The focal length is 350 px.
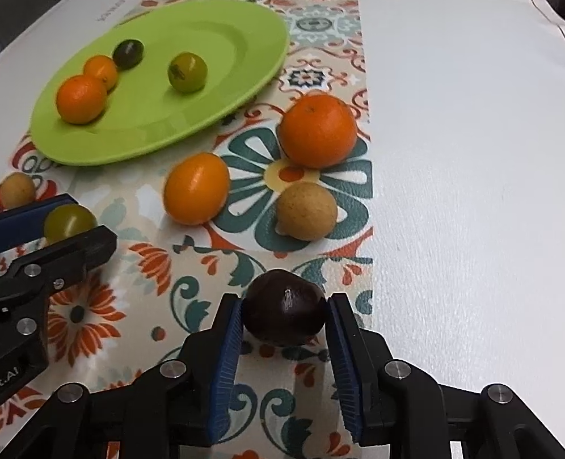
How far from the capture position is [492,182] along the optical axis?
0.563 feet

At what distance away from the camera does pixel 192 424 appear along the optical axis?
0.065 m

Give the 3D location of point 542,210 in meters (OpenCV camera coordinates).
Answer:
(0.147, -0.009, 0.159)

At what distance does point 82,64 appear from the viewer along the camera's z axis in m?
0.262

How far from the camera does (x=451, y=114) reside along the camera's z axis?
0.663 ft

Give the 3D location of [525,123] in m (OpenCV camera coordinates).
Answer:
(0.171, -0.072, 0.195)

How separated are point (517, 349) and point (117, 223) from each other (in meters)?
0.213

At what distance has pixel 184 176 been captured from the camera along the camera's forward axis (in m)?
0.158

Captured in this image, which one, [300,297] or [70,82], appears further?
[70,82]

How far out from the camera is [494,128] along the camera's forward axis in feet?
0.635

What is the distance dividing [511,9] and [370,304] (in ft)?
1.369

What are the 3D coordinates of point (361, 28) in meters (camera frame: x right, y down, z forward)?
(0.071, -0.178, 0.269)

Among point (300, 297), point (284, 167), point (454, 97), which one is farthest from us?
point (454, 97)

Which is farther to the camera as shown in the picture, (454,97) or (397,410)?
(454,97)

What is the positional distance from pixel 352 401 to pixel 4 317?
10.9 cm

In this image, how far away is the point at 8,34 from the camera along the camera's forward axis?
0.683m

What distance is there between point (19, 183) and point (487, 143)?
305mm

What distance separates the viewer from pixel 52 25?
0.415 metres

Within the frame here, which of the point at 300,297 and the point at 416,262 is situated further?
the point at 416,262

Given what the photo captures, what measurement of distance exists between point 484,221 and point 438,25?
22.3 cm

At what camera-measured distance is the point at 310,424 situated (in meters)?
0.121

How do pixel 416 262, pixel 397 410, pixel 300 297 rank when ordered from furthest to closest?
pixel 416 262, pixel 300 297, pixel 397 410

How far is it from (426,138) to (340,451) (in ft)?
0.569
